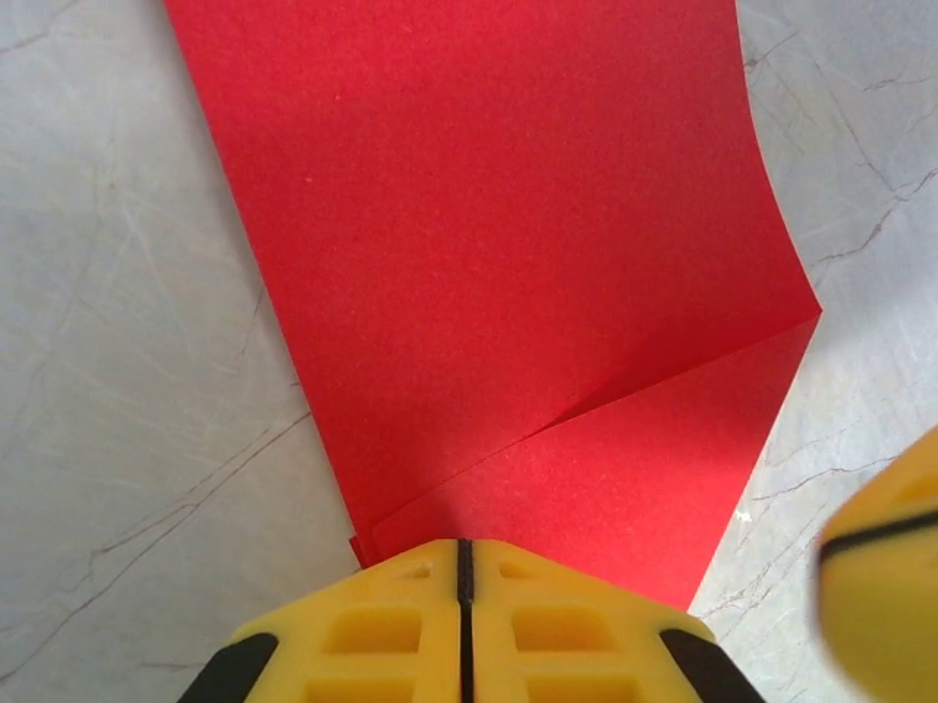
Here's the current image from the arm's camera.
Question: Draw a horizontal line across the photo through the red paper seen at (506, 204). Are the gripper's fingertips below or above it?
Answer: below

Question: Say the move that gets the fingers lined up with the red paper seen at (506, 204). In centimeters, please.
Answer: 0.6 cm to the right; 5.4 cm up

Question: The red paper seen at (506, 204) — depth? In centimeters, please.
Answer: 8.9 cm

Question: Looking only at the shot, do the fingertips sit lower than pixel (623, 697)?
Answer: no

